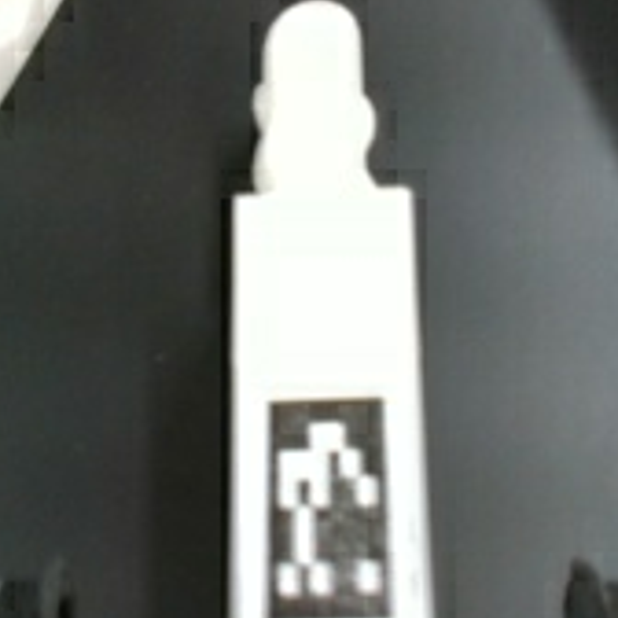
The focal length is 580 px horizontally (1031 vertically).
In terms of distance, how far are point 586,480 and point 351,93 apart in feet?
0.22

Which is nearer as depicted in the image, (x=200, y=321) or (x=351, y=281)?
(x=351, y=281)

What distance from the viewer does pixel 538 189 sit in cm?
13.5

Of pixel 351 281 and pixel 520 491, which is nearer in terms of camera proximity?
pixel 351 281

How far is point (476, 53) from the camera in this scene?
14.0 centimetres

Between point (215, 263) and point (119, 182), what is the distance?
0.02m

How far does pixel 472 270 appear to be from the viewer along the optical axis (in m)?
0.13

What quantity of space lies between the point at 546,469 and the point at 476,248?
30mm

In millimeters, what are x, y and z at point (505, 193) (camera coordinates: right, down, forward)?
(45, -15, 134)

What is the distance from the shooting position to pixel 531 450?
0.12 m

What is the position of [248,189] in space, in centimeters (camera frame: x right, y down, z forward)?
(-1.4, -1.5, 13.1)

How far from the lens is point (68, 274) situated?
12.5cm

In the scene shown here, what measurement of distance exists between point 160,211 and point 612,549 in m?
0.10

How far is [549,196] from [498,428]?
3.4cm

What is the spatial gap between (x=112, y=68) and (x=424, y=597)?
96 millimetres

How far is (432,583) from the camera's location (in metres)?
0.12

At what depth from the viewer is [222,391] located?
0.12m

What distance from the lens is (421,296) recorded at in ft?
0.42

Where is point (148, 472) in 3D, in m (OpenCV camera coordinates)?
(-0.033, 0.019, 0.118)

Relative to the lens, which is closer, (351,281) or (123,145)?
(351,281)

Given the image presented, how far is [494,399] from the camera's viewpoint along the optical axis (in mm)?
125
